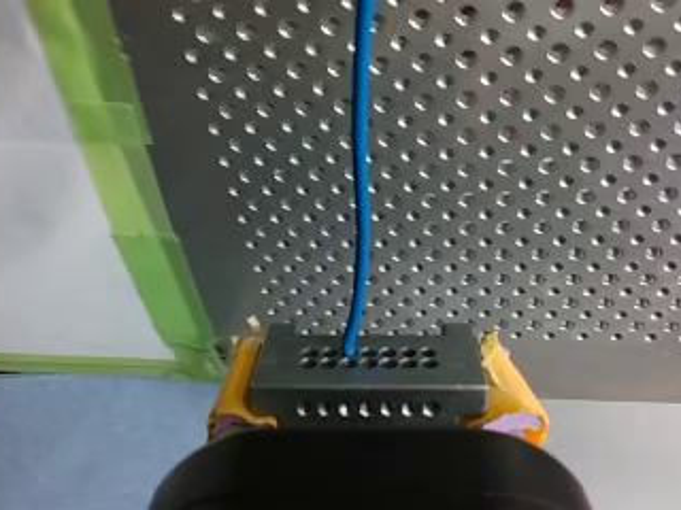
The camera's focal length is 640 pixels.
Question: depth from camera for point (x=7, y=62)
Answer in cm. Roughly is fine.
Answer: That's 34 centimeters.

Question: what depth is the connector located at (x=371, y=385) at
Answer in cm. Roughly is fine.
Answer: I'd say 11 centimeters.

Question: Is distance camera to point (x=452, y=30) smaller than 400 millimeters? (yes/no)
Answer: Yes.

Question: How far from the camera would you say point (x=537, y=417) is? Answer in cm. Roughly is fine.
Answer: The camera is 11 centimeters from point (x=537, y=417).

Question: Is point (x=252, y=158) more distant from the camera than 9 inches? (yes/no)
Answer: Yes.

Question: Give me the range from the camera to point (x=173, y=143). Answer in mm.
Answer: Depth: 353 millimeters.

